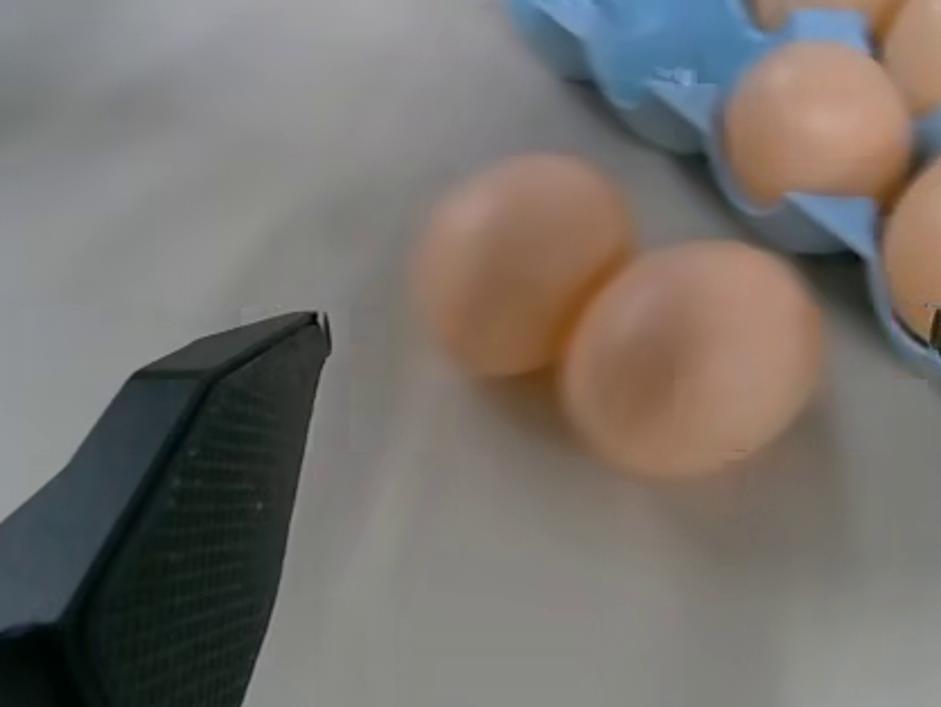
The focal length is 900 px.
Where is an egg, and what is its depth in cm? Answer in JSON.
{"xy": [696, 355], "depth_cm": 14.2}
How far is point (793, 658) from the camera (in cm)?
14.2
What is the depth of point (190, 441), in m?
0.067
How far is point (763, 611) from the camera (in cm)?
14.9
